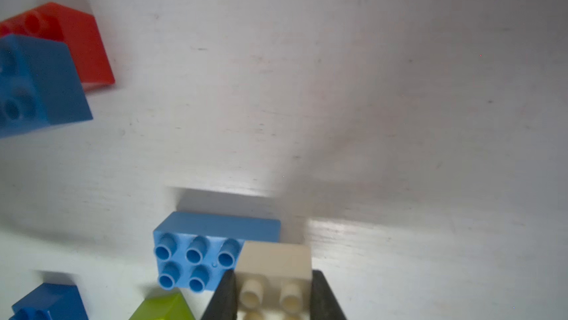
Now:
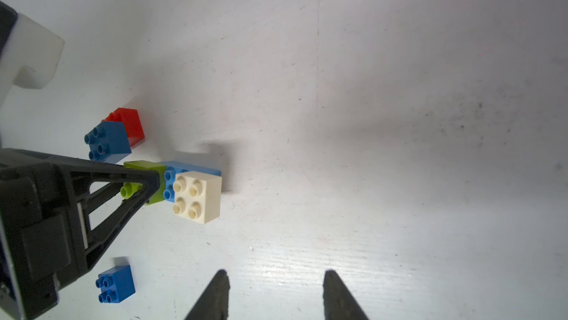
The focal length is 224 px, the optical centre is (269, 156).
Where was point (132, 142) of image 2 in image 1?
[86, 91]
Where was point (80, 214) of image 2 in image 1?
moved
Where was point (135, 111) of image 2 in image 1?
[92, 21]
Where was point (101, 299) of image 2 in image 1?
out of view
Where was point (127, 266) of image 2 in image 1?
[72, 287]
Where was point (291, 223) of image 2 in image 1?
[394, 278]
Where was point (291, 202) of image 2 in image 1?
[407, 252]
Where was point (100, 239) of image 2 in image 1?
moved
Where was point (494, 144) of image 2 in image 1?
out of view
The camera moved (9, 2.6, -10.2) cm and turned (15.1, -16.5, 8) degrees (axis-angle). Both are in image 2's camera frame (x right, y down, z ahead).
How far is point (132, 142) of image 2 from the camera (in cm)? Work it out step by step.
Match in image 1: (86, 91)
Lens distortion: small
Without the rotation = (86, 91) rotated by (-15.1, 16.5, -8) degrees = (176, 174)
Parallax in x = 176 - 132 = 44 px
Pixels from centre = 176 - 269 = -93 px
Depth = (focal length * move right - pixels from centre * move ahead) / parallax = (224 * 9 - (-93) * (-10.2)) / 44 = (2016 - 948.6) / 44 = 1067.4 / 44 = 24.3 cm
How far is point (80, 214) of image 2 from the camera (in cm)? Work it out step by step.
Match in image 1: it moved, so can't triangulate
Depth ≈ 13.6 cm
